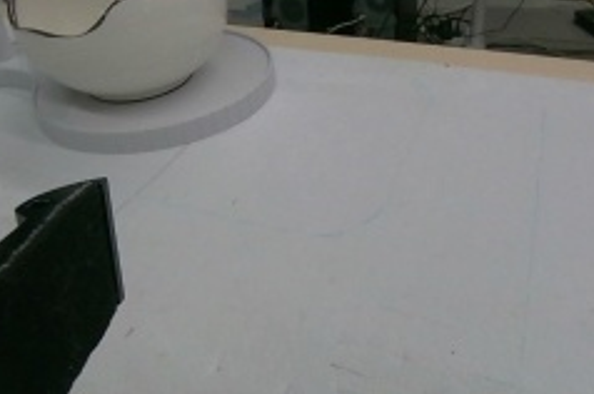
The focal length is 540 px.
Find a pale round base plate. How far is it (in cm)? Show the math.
Position in the image: (93, 125)
Opposite edges: (42, 127), (273, 72)
Span in pixels = sqrt((273 - 42)^2 + (127 - 72)^2) = 237 px
Actual span ≈ 15.3 cm
Distance = focal length * actual span / span in pixels = 540 * 15.3 / 237 = 34.9 cm
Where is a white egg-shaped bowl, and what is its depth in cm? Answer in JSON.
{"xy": [116, 6], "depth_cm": 29.2}
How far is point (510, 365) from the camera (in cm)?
19.8
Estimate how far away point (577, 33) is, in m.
2.045
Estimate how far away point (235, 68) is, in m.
0.382
